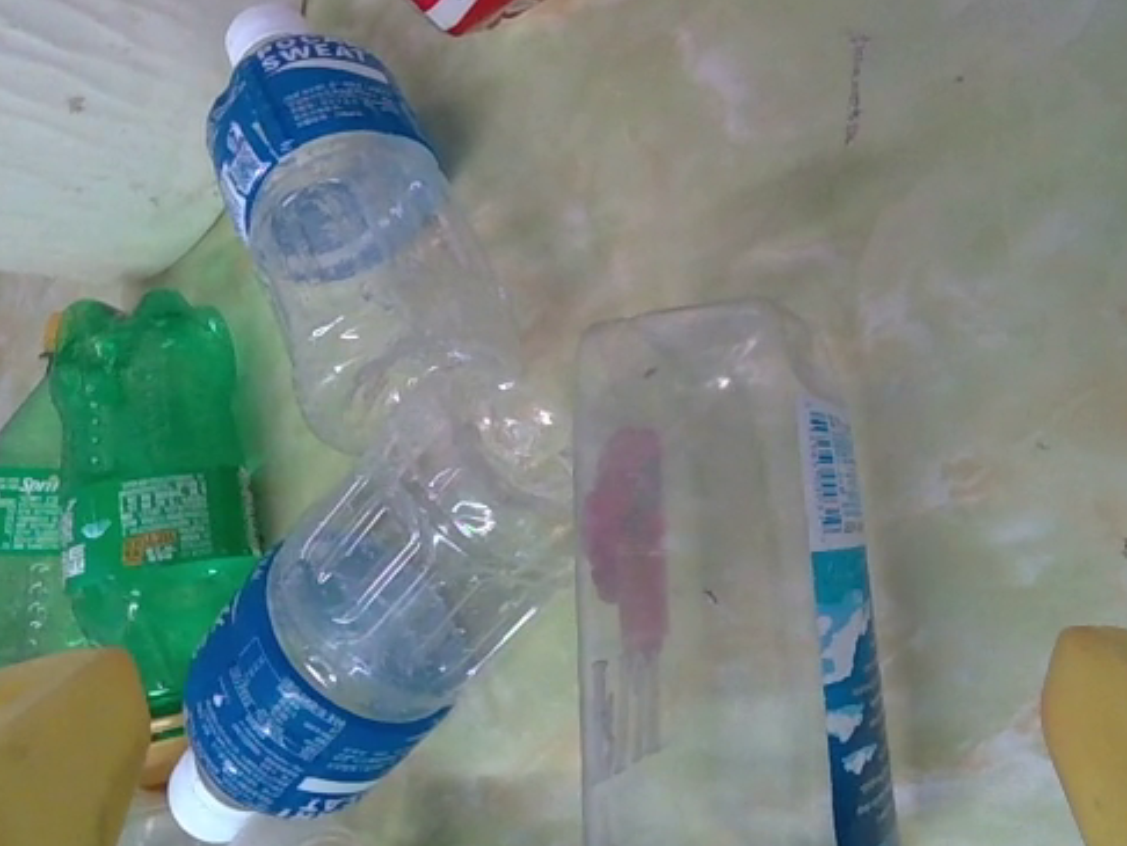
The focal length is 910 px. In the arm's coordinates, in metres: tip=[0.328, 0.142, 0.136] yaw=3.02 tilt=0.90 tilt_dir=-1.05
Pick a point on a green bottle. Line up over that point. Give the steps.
Green bottle: pixel (158, 508)
Spot straight below the gripper: (866, 628)
Offset right in the image ≈ -0.227 m
Offset up in the image ≈ 0.031 m
Image right, in the arm's axes = (cos(yaw), sin(yaw)) = (cos(3.02), sin(3.02)) = (-0.993, 0.121)
Image up, in the arm's axes = (-sin(yaw), cos(yaw)) = (-0.121, -0.993)
Move = offset right * image right + offset up * image up = -0.227 * (-0.993, 0.121) + 0.031 * (-0.121, -0.993) = (0.222, -0.058) m
Goal = tip + move = (0.328, 0.142) + (0.222, -0.058) = (0.550, 0.084) m
Distance to move = sqrt(0.222^2 + (-0.058)^2) = 0.229 m
Already lined up (within 0.02 m)? 0.229 >= 0.02, so no
